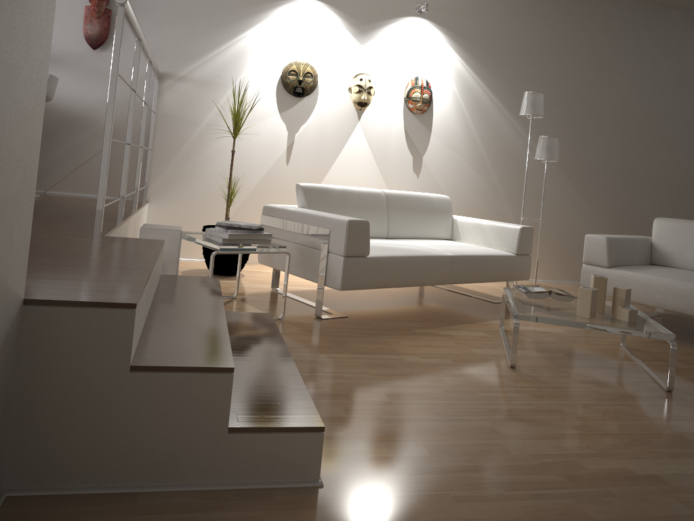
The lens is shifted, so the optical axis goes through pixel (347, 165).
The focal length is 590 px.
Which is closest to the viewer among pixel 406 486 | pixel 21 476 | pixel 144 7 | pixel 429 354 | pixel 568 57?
pixel 21 476

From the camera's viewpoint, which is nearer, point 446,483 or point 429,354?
point 446,483

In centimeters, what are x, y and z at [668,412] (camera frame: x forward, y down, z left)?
(236, 98, -128)

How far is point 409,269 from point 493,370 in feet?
3.08

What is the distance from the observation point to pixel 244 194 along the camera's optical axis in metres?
4.96

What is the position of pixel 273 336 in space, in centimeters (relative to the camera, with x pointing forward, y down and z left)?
(234, 68, 29)

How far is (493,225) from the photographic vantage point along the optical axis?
4397 mm

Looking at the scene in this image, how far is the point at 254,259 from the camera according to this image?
4.98 metres

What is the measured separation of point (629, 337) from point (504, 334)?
2.95 feet

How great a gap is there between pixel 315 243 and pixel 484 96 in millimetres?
2752

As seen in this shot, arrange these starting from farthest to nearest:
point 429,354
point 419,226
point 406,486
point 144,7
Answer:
point 144,7
point 419,226
point 429,354
point 406,486

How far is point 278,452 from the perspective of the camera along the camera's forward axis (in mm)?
1528

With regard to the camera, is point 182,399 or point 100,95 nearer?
point 182,399

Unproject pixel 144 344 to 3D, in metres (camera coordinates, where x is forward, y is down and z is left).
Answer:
(1.61, 0.49, 0.55)

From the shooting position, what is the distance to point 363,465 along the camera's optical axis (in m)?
1.68

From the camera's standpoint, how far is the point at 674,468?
186cm

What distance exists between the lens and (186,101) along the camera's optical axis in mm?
4846

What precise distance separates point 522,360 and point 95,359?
2.13 metres

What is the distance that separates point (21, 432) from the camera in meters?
1.38

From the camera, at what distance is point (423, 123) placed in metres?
5.34

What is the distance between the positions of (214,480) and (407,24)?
4.41 metres

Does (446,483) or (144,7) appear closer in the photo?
(446,483)

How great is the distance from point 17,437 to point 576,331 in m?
3.17
